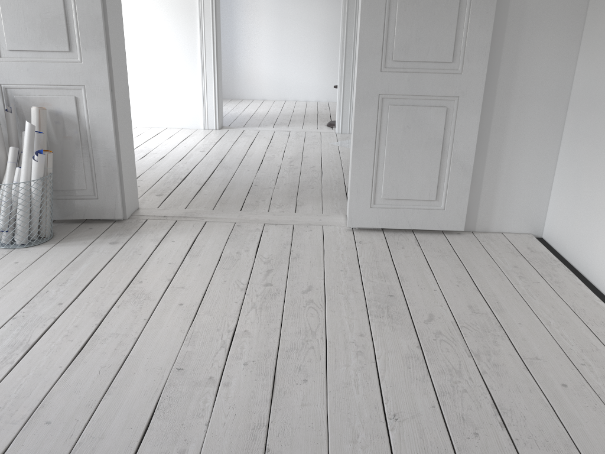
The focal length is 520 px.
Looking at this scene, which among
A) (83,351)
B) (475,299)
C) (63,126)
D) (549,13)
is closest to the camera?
(83,351)

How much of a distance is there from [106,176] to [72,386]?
1.55 meters

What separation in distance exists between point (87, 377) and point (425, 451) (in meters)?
1.08

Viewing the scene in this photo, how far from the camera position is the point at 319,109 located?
7719mm

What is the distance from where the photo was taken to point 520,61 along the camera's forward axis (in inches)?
107

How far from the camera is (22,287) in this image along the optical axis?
2.27 meters

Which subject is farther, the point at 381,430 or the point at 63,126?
the point at 63,126

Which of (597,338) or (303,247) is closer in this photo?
(597,338)

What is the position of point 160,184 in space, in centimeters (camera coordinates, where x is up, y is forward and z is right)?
(29, 380, -103)

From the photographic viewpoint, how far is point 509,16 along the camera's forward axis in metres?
2.66

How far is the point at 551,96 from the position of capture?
2787 millimetres

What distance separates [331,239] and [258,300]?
787 millimetres

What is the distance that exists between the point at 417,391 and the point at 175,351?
0.84 meters

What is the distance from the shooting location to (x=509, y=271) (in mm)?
2551

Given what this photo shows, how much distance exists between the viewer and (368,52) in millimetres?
2673

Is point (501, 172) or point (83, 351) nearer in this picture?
point (83, 351)

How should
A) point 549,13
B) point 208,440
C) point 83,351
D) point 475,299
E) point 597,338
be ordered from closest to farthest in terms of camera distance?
point 208,440 < point 83,351 < point 597,338 < point 475,299 < point 549,13

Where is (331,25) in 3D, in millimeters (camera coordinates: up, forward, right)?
(3091, 8123, 453)

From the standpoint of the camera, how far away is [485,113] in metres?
2.83

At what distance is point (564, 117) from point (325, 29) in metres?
5.95

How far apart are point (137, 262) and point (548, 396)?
1845mm

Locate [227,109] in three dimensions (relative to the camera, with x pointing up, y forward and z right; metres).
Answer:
(1.64, 7.42, -1.06)

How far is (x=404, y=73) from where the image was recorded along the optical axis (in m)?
2.70
